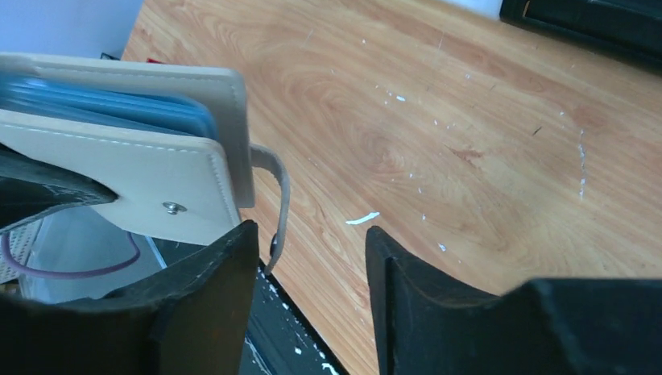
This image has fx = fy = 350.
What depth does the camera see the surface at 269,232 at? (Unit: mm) 361 mm.
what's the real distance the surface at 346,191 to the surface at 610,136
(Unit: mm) 189 mm.
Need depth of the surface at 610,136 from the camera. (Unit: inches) 8.3 in.
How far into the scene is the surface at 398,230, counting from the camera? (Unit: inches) 11.1 in.
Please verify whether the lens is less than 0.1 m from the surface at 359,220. Nope.
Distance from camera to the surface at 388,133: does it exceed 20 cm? Yep.
